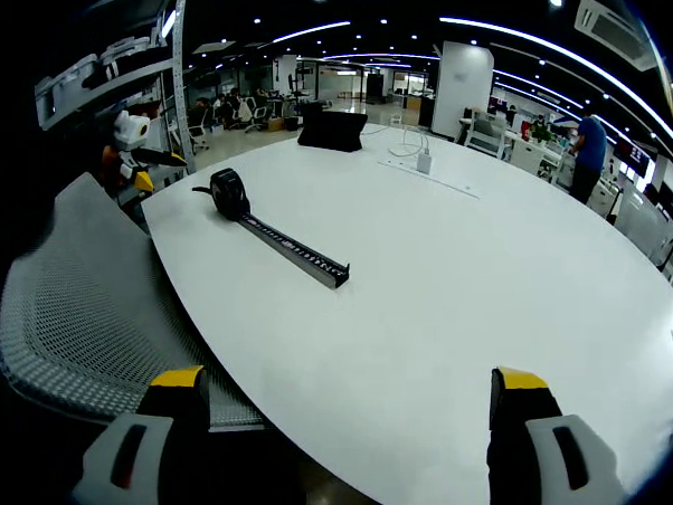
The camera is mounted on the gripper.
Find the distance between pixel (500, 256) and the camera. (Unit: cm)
roughly 33.3cm

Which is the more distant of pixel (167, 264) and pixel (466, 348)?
pixel (167, 264)

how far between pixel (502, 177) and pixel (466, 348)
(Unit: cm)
roughly 74.1cm

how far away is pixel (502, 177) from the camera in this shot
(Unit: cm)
roughly 66.6cm

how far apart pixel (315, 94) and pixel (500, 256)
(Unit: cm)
roughly 591.3cm

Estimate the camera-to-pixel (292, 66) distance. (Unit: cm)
roughly 446.3cm

